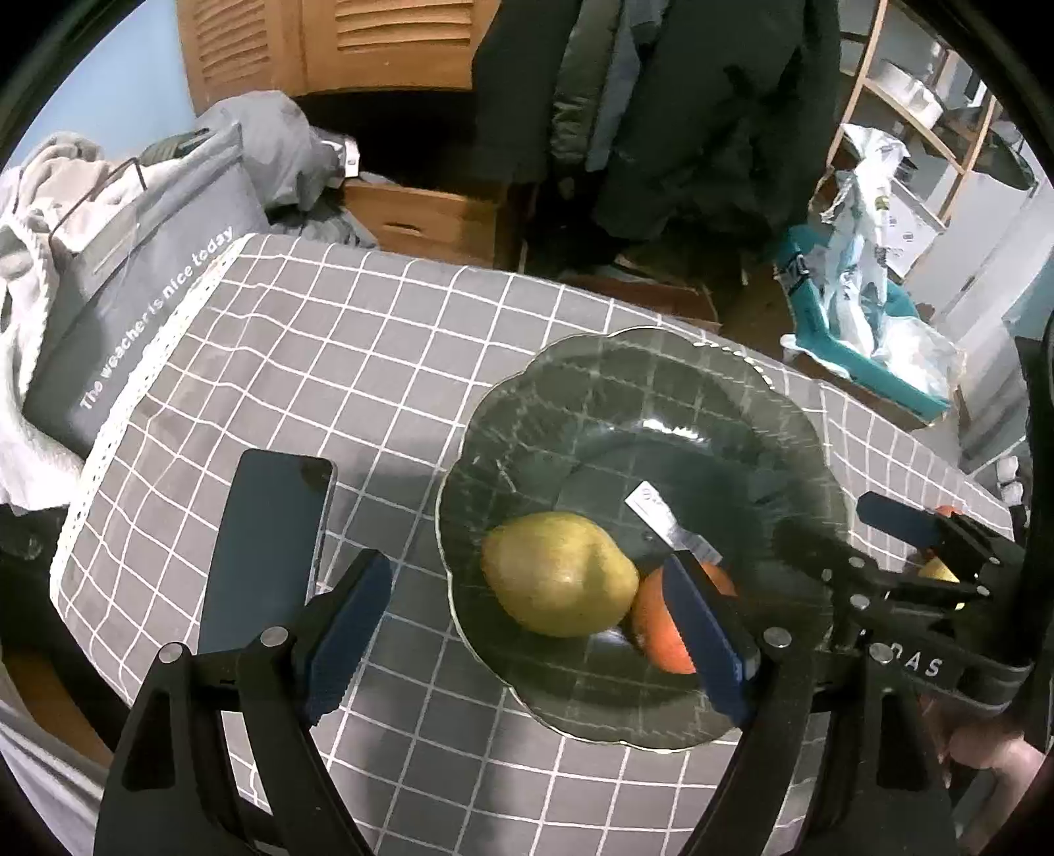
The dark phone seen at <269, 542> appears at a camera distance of 206 mm.
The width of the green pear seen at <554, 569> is 64 mm.
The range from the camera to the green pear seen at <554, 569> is 177 mm.
